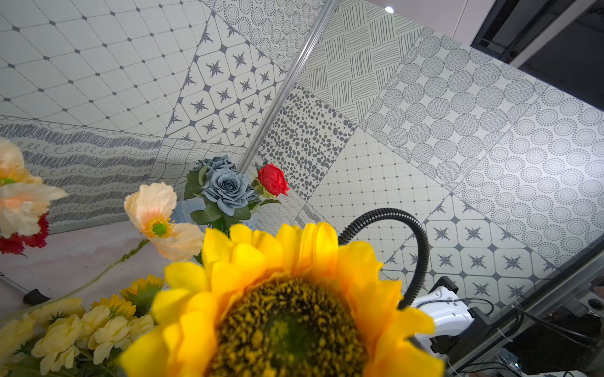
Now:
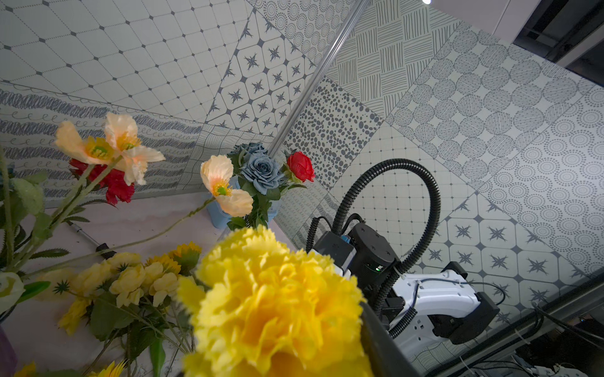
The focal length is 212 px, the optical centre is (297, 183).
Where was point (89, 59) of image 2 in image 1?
[2, 67]
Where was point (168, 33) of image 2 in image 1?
[109, 37]
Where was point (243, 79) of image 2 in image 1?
[207, 88]
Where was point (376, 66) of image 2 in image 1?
[346, 72]
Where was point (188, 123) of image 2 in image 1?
[145, 138]
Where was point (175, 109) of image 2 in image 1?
[126, 123]
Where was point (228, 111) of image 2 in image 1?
[192, 123]
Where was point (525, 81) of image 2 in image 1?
[487, 84]
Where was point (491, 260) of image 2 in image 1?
[470, 260]
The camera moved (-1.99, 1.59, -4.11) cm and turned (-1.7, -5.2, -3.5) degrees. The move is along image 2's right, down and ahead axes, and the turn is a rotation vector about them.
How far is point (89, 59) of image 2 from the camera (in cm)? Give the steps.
Match in image 1: (2, 67)
Lens distortion: small, but non-square pixels can throw off triangulation
Estimated depth: about 40.8 cm
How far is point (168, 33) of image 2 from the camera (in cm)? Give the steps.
Match in image 1: (109, 37)
Lens distortion: small, but non-square pixels can throw off triangulation
Estimated depth: about 46.5 cm
